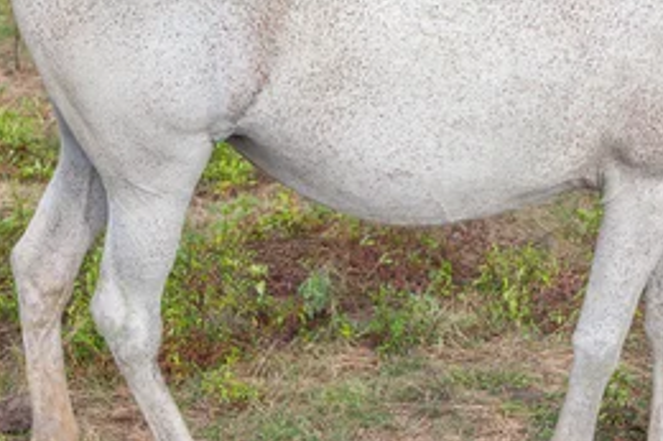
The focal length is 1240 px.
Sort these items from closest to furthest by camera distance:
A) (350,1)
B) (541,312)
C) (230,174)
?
(350,1), (541,312), (230,174)

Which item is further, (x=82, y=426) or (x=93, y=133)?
(x=82, y=426)

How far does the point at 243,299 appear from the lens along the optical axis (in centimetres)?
427

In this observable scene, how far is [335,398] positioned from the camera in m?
3.84

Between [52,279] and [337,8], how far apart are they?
3.57 feet

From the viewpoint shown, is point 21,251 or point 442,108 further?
point 21,251

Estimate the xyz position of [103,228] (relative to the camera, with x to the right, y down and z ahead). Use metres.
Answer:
(-0.60, 0.02, 3.39)

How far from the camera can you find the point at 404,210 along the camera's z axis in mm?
2996

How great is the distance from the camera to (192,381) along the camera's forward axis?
3.94m

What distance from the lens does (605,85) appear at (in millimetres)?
2806

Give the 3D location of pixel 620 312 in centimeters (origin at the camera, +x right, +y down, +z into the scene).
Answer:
(71, 23, 302)

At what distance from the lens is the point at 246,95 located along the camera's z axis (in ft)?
9.37

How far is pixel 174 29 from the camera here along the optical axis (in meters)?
2.80

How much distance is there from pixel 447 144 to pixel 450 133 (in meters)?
0.02

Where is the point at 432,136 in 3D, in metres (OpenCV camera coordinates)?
(0.23, -0.19, 2.84)

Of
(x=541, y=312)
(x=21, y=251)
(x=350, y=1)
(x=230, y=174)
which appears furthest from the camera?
(x=230, y=174)

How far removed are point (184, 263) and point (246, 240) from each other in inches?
13.6

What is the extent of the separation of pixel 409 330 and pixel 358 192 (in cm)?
128

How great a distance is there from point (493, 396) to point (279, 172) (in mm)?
1211

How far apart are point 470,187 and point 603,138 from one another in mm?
332

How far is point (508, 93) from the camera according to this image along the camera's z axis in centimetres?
280

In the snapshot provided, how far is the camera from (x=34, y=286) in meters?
3.32

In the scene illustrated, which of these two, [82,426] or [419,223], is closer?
[419,223]
